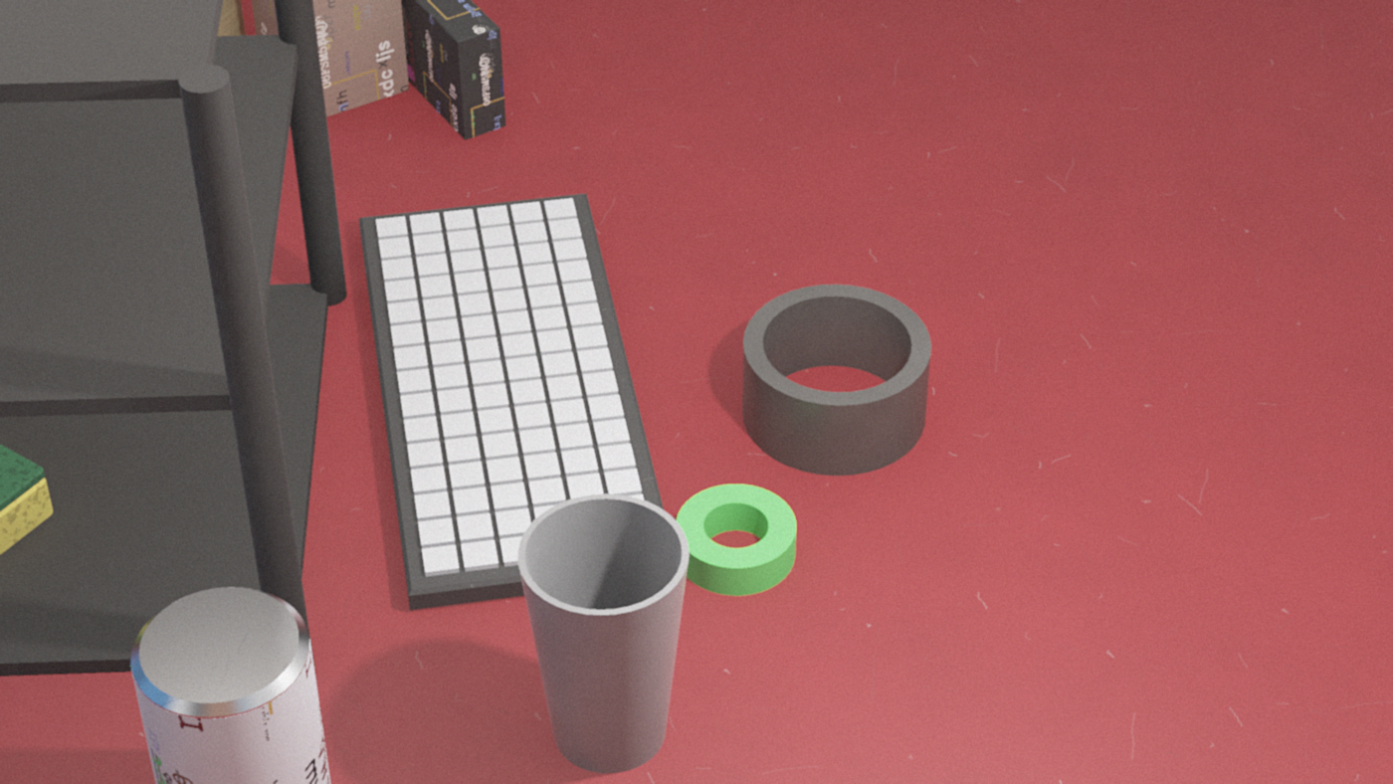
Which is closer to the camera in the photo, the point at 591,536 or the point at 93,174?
the point at 591,536

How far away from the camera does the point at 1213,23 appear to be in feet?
5.340

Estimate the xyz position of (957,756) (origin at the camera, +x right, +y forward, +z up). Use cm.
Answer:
(11.9, 117.4, -16.6)

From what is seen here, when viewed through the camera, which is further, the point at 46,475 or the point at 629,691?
the point at 46,475

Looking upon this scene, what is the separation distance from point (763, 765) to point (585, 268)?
353mm

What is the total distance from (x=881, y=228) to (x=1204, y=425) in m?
0.231

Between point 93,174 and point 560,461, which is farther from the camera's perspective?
point 560,461

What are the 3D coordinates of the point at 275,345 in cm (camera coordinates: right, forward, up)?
(-22.5, 137.9, 2.5)

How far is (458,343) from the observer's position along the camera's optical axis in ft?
4.485

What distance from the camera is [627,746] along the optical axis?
45.45 inches

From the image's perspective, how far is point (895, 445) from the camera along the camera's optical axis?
4.310ft

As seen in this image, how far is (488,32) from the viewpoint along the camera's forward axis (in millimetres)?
1495

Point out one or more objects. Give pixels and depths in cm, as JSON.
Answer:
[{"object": "box", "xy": [456, 63], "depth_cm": 150.1}]

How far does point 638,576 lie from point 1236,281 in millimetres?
450

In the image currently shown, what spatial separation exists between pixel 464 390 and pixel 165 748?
31.9 cm

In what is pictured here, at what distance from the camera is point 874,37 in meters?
1.616

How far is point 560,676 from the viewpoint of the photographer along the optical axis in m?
1.125

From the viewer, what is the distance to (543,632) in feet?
3.643
